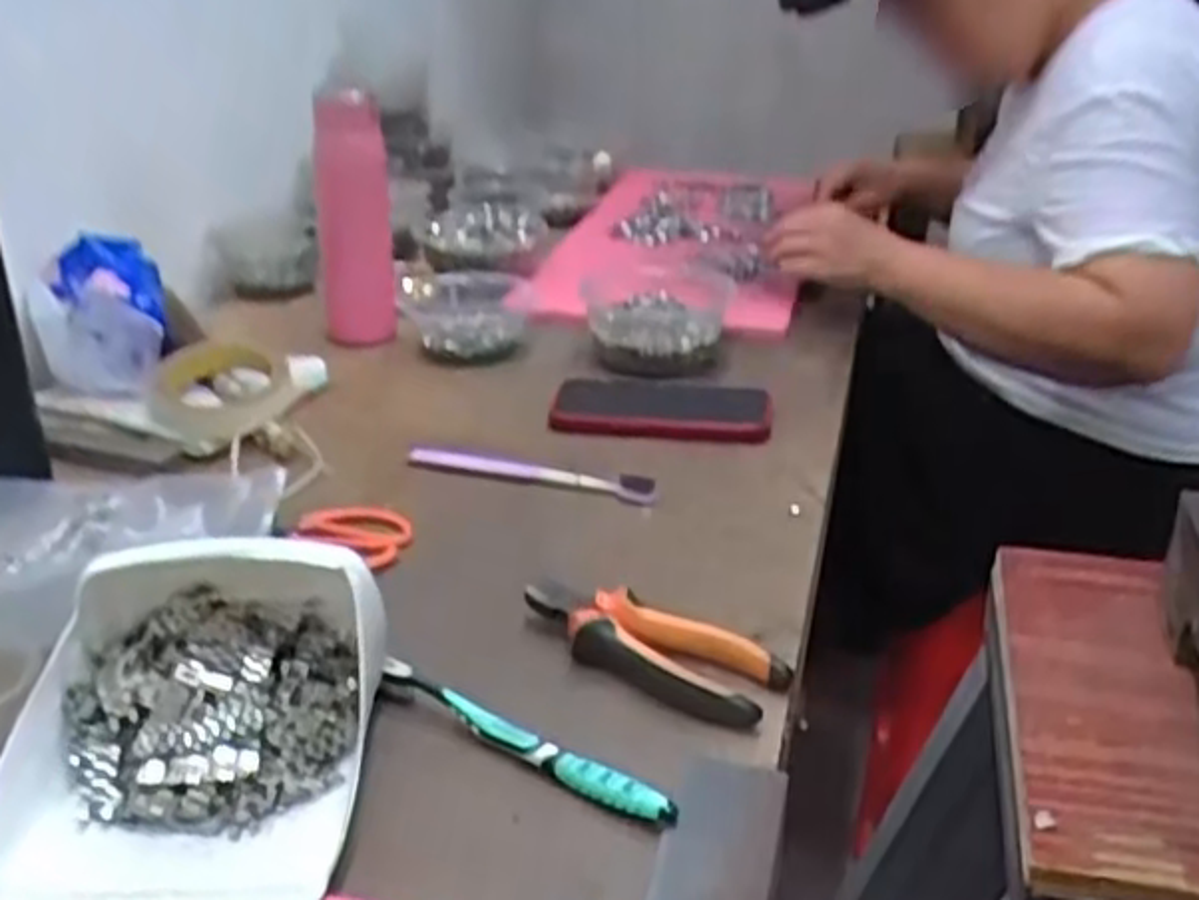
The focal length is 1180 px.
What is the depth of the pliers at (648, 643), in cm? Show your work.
Edge pixels: (526, 586), (784, 690)
Physical span across the view ≈ 14.8 cm
Apparent span = √((784 - 526)² + (690 - 586)²) = 278 px
Depth = focal length · physical span / apparent span = 1180 · 14.8 / 278 = 62.8 cm
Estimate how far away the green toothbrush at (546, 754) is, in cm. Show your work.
Edge pixels: (381, 674), (676, 822)
Physical span across the view ≈ 15.8 cm
Apparent span = √((676 - 381)² + (822 - 674)²) = 330 px
Depth = focal length · physical span / apparent span = 1180 · 15.8 / 330 = 56.5 cm
